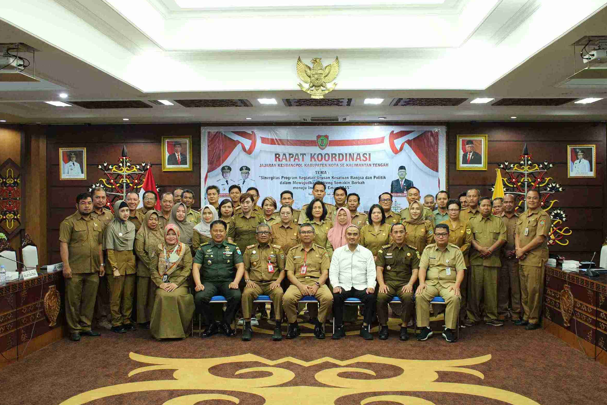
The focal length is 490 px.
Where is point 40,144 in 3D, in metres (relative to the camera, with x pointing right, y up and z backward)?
(-4.88, 1.07, -9.02)

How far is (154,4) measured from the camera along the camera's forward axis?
18.7 feet

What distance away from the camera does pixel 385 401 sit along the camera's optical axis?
353 centimetres

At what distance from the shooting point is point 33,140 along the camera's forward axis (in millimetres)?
8985

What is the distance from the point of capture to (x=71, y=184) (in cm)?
909

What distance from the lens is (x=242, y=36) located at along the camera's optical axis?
19.9 feet

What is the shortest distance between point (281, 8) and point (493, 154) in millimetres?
4800

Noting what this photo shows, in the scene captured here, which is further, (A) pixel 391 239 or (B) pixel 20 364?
(A) pixel 391 239

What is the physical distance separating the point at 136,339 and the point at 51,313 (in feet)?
2.96

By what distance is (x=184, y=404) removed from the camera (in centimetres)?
350

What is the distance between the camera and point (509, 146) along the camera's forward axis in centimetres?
863

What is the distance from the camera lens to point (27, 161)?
356 inches

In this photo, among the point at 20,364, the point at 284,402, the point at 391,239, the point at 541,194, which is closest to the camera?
the point at 284,402

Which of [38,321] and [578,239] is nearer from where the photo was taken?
[38,321]

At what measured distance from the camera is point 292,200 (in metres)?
7.25

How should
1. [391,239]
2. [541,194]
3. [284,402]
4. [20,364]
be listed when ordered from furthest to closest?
[541,194] > [391,239] > [20,364] > [284,402]

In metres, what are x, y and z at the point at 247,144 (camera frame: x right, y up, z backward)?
(-1.02, 1.05, -8.82)

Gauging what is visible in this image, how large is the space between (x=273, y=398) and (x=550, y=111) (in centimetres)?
677

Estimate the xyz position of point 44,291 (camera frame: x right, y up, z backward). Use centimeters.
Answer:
(-265, -91, -497)

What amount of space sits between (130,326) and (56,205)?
4.59 meters

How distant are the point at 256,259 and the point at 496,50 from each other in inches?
149

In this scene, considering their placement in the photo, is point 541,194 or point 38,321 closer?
point 38,321

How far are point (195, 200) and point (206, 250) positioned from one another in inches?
138
